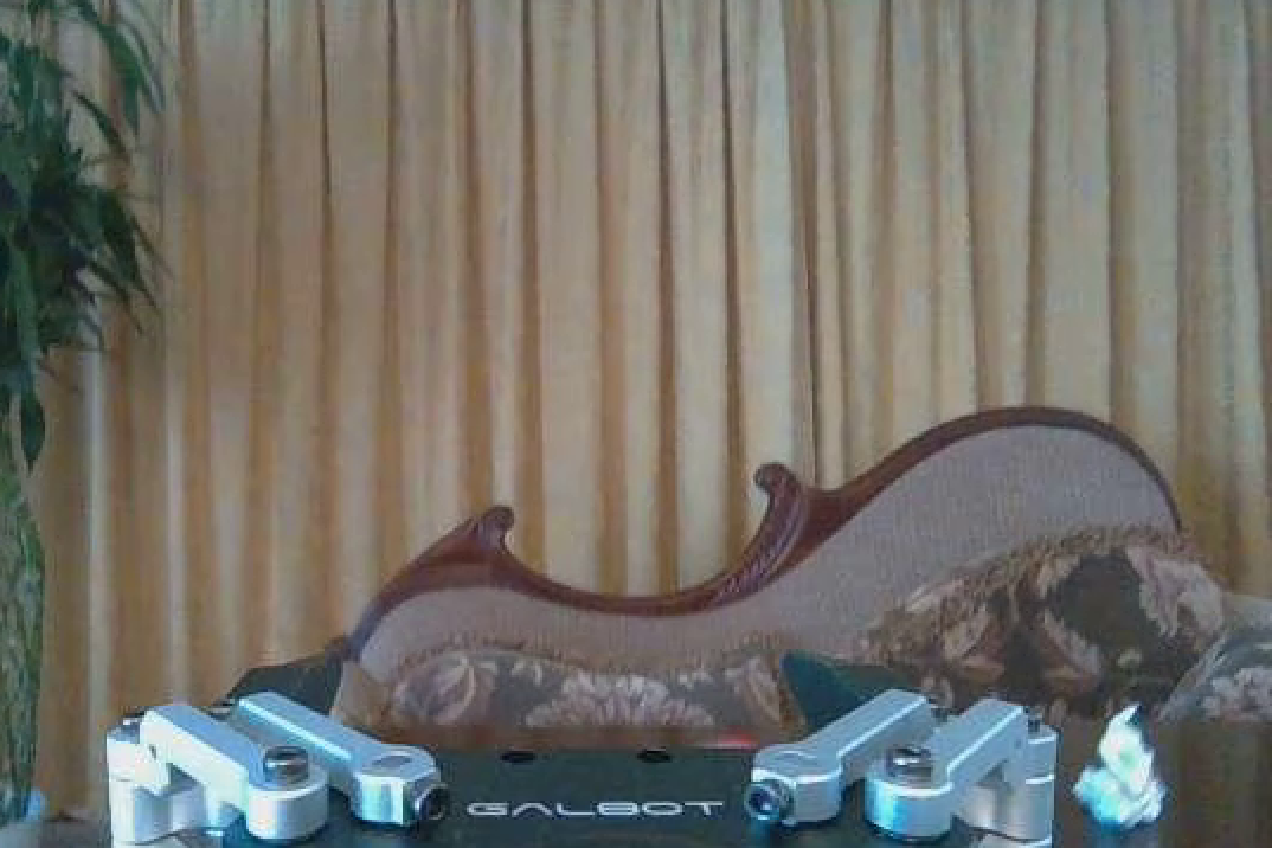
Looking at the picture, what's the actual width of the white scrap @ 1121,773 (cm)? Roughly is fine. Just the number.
4
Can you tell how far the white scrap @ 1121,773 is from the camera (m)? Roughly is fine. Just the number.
0.50
